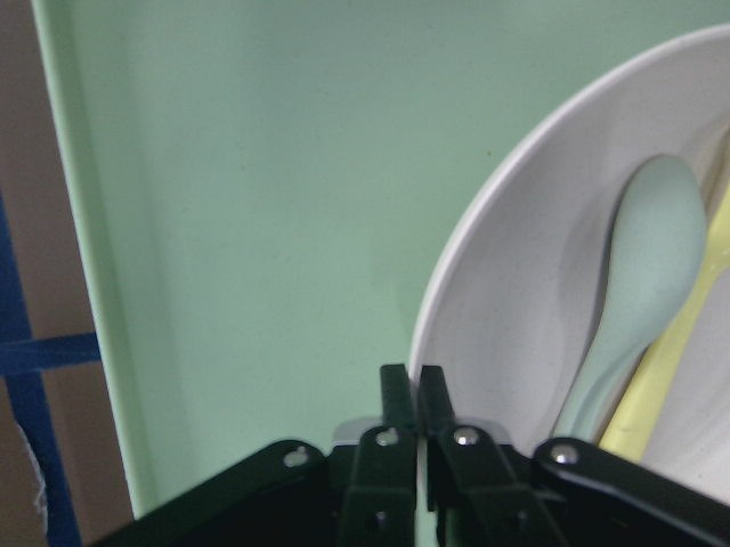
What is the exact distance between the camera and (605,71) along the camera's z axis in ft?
0.646

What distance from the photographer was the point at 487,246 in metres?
0.156

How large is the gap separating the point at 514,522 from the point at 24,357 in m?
0.150

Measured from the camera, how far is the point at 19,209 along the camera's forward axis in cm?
15.0

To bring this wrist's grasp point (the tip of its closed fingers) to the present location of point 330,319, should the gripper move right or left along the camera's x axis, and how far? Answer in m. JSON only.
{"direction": "left", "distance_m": 0.027}

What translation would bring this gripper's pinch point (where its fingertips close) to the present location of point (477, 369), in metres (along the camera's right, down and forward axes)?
(0.022, -0.007, 0.013)

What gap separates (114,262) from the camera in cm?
16.0

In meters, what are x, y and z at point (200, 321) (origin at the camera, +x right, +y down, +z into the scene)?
(-0.057, 0.017, 0.174)

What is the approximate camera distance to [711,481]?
8.62 inches

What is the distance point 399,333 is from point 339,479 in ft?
0.323

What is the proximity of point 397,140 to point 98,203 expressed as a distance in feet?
0.310

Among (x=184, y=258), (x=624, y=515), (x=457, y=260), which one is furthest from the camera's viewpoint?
(x=184, y=258)

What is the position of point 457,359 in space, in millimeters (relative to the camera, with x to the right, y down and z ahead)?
(26, 28, 167)

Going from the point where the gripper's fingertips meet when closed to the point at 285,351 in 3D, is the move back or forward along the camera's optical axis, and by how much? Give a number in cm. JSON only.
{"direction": "forward", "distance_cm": 2.7}

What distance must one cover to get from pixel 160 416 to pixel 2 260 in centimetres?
6.7

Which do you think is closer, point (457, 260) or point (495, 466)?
point (495, 466)

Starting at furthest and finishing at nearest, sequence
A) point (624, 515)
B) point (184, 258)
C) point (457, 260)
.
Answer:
point (184, 258) > point (457, 260) > point (624, 515)

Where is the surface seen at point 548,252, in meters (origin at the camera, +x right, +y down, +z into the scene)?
(0.054, -0.006, 0.166)

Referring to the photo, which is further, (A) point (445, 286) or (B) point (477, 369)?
(B) point (477, 369)

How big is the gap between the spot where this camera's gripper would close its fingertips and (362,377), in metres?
0.041

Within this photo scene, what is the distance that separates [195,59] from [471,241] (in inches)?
3.78

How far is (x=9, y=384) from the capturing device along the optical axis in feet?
0.527

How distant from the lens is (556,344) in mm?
180

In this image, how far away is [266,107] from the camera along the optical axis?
0.166 metres

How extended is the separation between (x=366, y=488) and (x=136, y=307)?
0.109 metres

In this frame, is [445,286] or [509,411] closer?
[445,286]

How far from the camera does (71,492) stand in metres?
0.175
